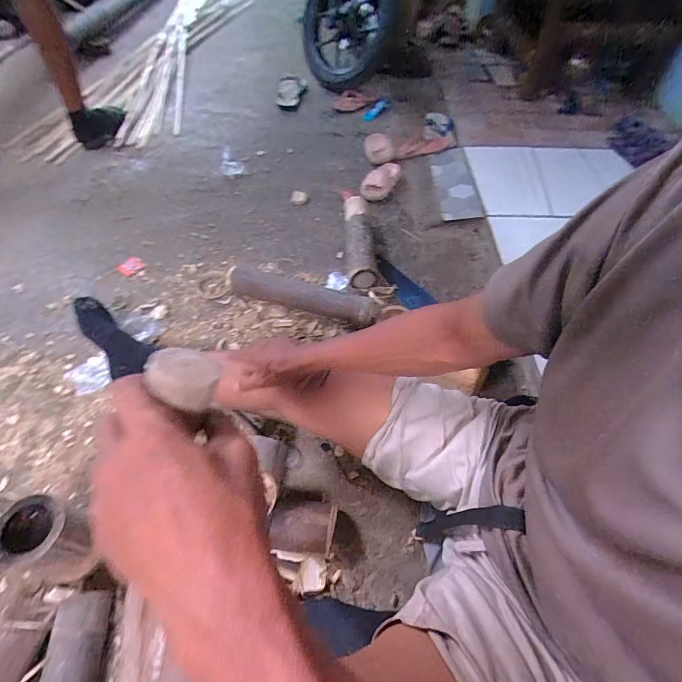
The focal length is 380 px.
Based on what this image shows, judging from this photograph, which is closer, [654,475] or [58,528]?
[654,475]

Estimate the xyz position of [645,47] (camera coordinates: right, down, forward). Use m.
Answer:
(1.088, -1.049, 1.348)

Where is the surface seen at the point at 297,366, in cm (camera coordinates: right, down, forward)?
(-6.3, 3.7, 55.4)

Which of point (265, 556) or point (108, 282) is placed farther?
point (108, 282)

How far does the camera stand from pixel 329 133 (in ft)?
4.525

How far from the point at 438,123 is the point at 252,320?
40.12 inches

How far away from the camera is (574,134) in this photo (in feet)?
4.407

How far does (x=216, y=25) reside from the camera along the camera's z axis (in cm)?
177.4

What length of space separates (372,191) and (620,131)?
899mm

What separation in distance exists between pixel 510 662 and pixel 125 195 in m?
1.481

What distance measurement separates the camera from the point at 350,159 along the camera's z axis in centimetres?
128.8

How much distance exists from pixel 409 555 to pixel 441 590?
0.802 ft

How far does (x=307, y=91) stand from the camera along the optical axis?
5.115ft

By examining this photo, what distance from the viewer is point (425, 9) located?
1911mm

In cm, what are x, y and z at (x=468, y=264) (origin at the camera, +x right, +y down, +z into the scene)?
(34.4, -20.6, 101.5)

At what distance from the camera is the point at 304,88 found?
162.0cm

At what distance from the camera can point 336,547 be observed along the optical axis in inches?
25.05

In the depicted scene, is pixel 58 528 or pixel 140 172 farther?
pixel 140 172

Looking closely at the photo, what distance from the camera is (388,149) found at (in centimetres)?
130.7

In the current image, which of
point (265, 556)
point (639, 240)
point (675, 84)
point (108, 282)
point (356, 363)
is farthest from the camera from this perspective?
point (675, 84)

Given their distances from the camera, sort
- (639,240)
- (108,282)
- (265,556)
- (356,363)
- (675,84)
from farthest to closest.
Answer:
(675,84) → (108,282) → (356,363) → (639,240) → (265,556)

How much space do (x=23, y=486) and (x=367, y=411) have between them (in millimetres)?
654

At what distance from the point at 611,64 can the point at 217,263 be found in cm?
156.1
